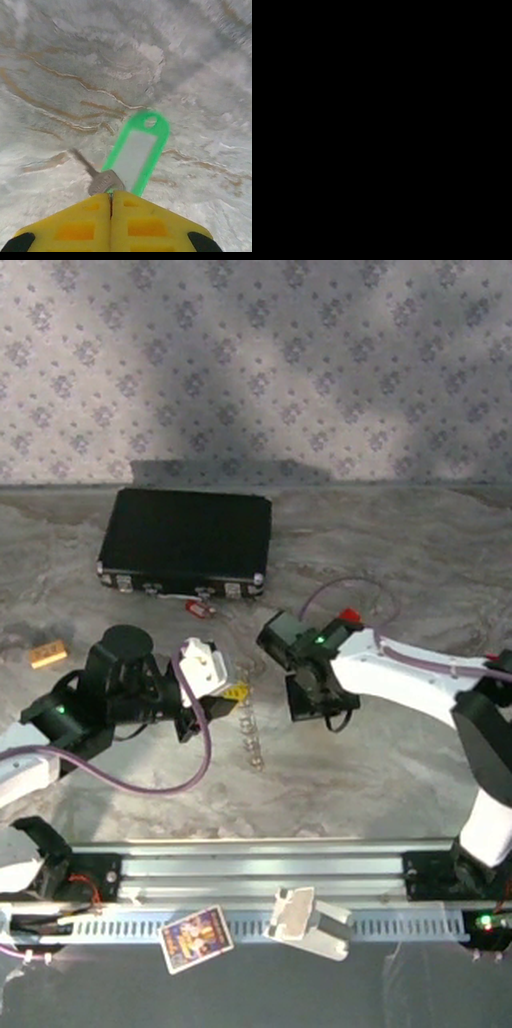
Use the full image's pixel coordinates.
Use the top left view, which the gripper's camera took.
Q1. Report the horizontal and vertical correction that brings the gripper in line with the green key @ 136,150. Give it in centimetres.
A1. right by 1.3 centimetres / up by 0.1 centimetres

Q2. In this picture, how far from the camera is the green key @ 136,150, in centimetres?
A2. 12.4 centimetres

